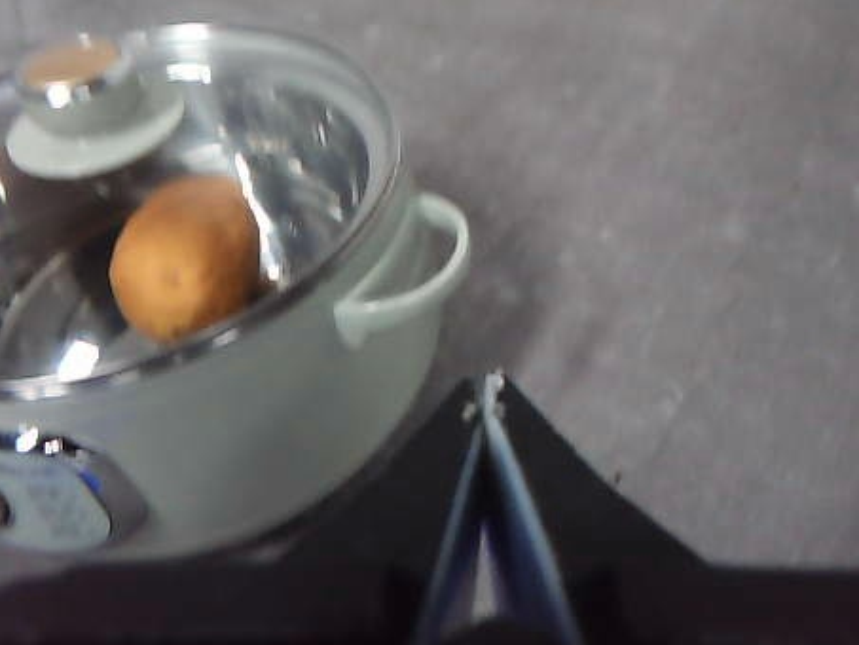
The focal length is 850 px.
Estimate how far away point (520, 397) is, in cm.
12.4
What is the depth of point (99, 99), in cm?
33.6
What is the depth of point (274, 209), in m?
0.470
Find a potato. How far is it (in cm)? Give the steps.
Pixel: (186, 257)
Opposite edges: (114, 291), (254, 221)
Apparent span = sqrt((254 - 114)**2 + (291 - 221)**2) = 157 px
True span ~ 6.8 cm
Distance = focal length * true span / apparent span = 850 * 6.8 / 157 = 36.8 cm
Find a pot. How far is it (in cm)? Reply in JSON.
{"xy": [46, 427], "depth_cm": 29.8}
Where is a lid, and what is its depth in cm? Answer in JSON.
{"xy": [0, 207], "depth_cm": 42.3}
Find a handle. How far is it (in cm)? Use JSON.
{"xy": [359, 317], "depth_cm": 32.7}
